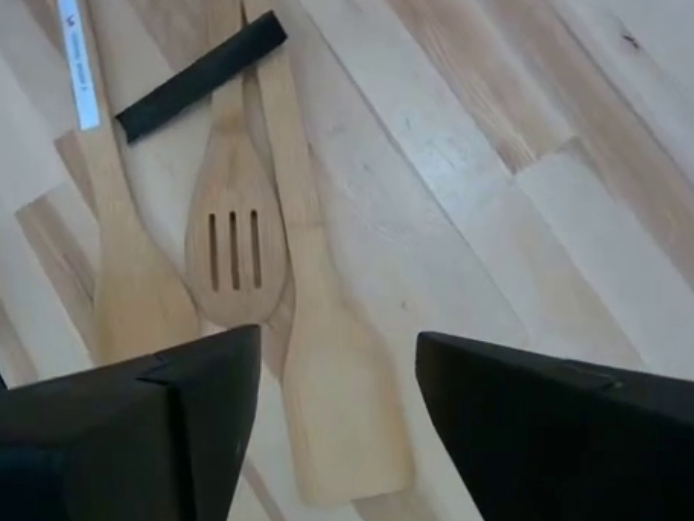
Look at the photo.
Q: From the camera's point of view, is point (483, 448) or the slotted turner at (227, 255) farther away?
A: I'd go with the slotted turner at (227, 255).
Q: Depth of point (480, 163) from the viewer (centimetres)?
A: About 29.5 centimetres.
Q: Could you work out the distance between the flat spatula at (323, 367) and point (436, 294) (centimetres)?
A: Best guess: 7.6 centimetres.
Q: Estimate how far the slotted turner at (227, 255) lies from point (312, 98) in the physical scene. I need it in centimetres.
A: I get 10.8 centimetres.
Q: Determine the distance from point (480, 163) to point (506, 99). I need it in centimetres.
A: About 4.2 centimetres.
